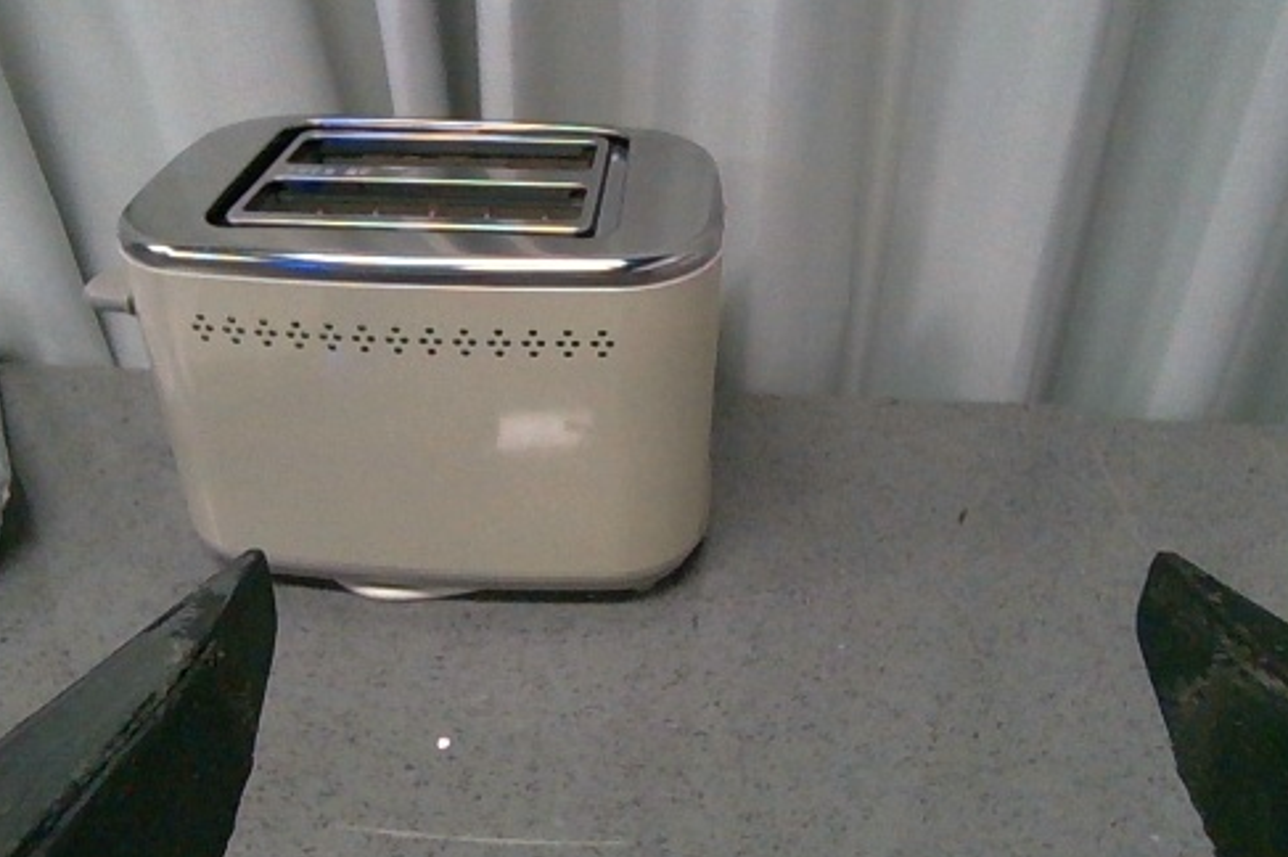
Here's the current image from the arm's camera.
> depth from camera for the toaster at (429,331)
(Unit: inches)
16.2
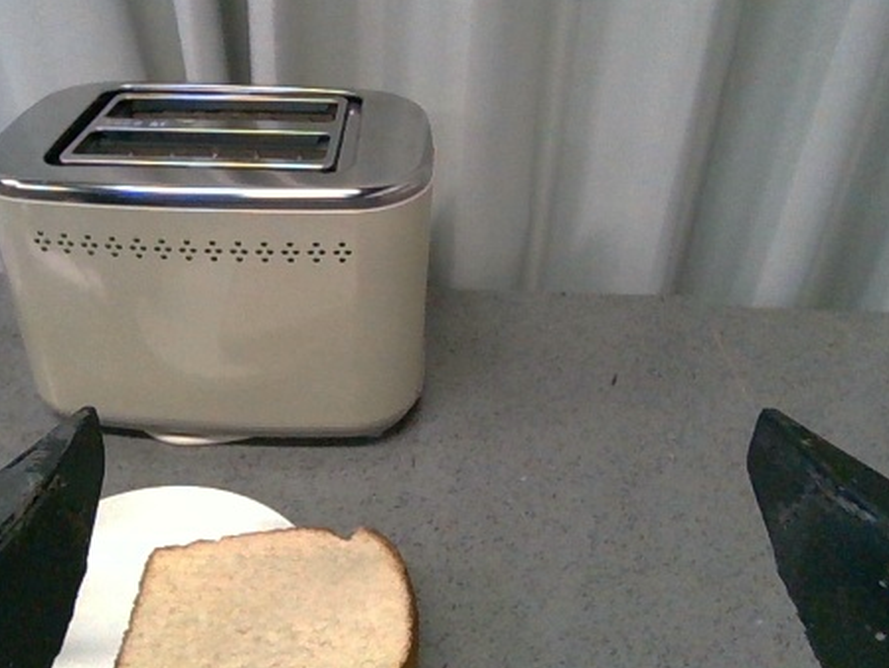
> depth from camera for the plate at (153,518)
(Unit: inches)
17.0
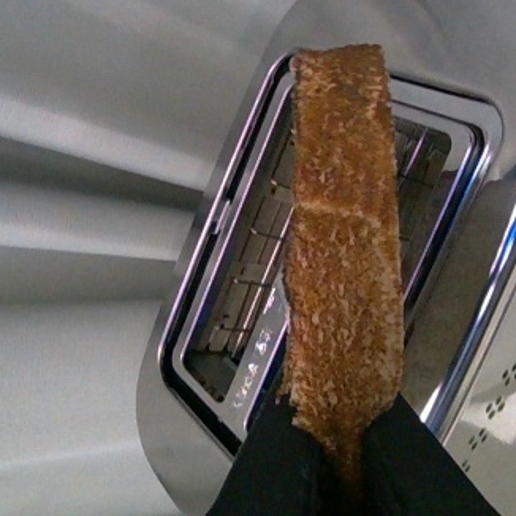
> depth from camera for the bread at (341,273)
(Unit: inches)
3.2
